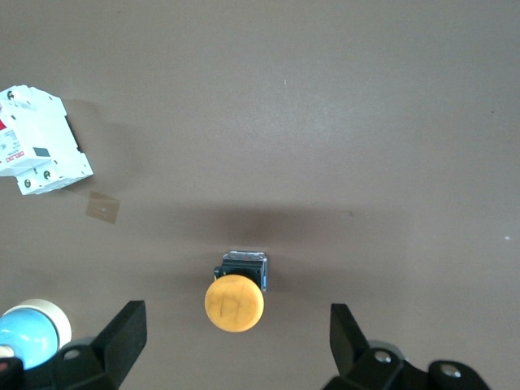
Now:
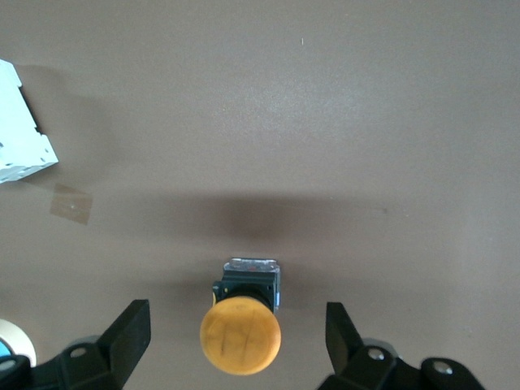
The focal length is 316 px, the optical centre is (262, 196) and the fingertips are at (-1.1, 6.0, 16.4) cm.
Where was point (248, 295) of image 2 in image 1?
[240, 274]
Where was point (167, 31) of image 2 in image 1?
[180, 73]
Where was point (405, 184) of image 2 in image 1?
[365, 193]
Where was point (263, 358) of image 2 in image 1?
[251, 318]
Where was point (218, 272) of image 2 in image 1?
[218, 262]
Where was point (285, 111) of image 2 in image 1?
[272, 135]
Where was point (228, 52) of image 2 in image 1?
[227, 90]
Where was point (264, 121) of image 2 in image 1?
[255, 143]
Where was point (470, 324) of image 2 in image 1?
[419, 305]
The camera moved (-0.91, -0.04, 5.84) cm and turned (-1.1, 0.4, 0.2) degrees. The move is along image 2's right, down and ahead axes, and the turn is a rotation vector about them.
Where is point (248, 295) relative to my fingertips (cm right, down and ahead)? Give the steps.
In image 1: (240, 274)
Lens distortion: small
With the camera's turn undone = (240, 274) rotated by (1.1, -0.4, -0.2) degrees = (238, 268)
Parallax in y = 268 - 295 = -27 px
Pixels from centre = 268 - 196 = 72 px
Depth = (focal length × move down - pixels from centre × move ahead) / parallax = (316 × (-0.04) - 72 × 5.84) / (-27) = (-12.64 - 420.48) / (-27) = -433.12 / (-27) = 16.0 cm
Right of the camera = (x - centre x) × depth / focal length = (248 - 262) × 16.0 / 316 = -0.7 cm
Down from the camera = (y - centre y) × depth / focal length = (295 - 196) × 16.0 / 316 = 5.0 cm
Offset = (right, down, depth) - fingertips = (-0.7, 5.0, 16.0) - (-1.1, 6.0, 16.4) = (0.4, -1.0, -0.4) cm
If I closed now, would that point be between the fingertips? yes
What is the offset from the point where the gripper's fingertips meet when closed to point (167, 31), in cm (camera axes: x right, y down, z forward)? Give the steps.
In image 1: (180, 73)
Lens distortion: small
With the camera's turn undone = (180, 73) rotated by (1.1, -0.4, -0.2) degrees = (177, 66)
Parallax in y = 66 - 31 = 35 px
Pixels from centre = 66 - 196 = -130 px
Depth = (focal length × move down - pixels from centre × move ahead) / parallax = (316 × (-0.04) - (-130) × 5.84) / 35 = (-12.64 - (-759.2)) / 35 = 746.56 / 35 = 21.3 cm
Right of the camera ≈ -6.4 cm
Down from the camera ≈ -11.3 cm
Offset = (right, down, depth) - fingertips = (-6.4, -11.3, 21.3) - (-1.1, 6.0, 16.4) = (-5.3, -17.3, 4.9) cm
If I closed now, would that point be between the fingertips? no
